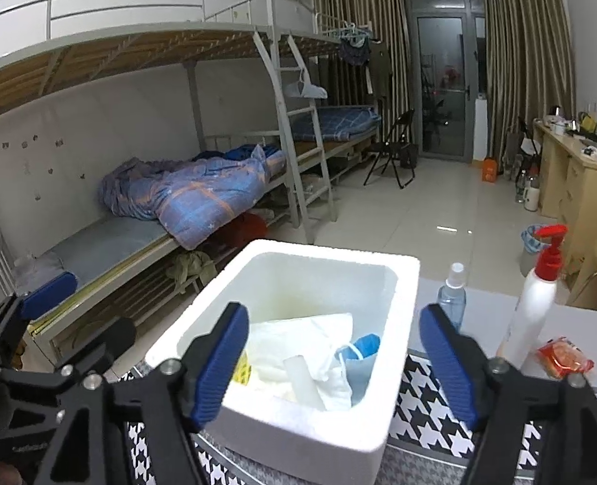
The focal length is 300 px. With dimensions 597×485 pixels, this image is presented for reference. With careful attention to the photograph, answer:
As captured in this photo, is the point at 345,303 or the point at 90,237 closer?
the point at 345,303

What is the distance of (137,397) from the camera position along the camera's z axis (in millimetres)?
69

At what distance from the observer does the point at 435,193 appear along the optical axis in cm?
254.7

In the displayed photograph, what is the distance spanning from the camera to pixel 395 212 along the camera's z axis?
7.571 ft

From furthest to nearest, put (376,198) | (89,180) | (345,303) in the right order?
(376,198) → (89,180) → (345,303)

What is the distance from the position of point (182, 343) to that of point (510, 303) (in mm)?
441

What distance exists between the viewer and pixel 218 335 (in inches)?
3.86

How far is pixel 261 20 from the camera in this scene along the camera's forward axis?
2577 mm

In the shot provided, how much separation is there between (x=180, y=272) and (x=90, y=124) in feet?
4.168

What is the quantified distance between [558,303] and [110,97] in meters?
3.182

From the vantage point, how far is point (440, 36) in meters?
2.636

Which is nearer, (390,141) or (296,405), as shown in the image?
(296,405)

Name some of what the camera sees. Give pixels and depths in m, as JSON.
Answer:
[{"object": "white folded cloth", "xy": [294, 335], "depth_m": 0.262}, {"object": "red snack packet", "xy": [563, 357], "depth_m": 0.233}, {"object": "small spray bottle", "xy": [453, 292], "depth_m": 0.290}, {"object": "counter", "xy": [433, 419], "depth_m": 0.253}, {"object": "foam box", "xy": [304, 445], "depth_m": 0.140}, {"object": "blue face mask", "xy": [366, 345], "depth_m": 0.236}]

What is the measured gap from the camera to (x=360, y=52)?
2352mm

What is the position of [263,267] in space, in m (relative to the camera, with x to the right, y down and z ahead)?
(-0.036, 0.026, 0.297)

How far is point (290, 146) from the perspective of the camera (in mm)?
1767

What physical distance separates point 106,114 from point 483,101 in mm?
3799

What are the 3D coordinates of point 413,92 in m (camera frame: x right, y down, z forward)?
(1.411, -1.895, 3.157)
